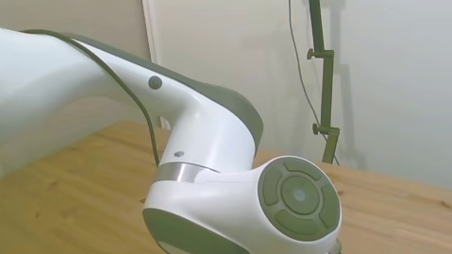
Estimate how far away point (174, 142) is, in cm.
38.3
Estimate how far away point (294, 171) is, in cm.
30.8
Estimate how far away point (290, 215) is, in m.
0.29
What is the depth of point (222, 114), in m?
0.38
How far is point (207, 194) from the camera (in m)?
0.32
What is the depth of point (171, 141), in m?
0.39
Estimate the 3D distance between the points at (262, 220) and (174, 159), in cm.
10.6
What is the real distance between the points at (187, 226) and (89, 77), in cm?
16.2
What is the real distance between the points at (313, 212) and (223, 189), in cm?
7.4
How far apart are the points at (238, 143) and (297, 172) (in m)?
0.08
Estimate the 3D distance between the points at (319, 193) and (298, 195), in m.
0.02
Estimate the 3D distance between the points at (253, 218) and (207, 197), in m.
0.04
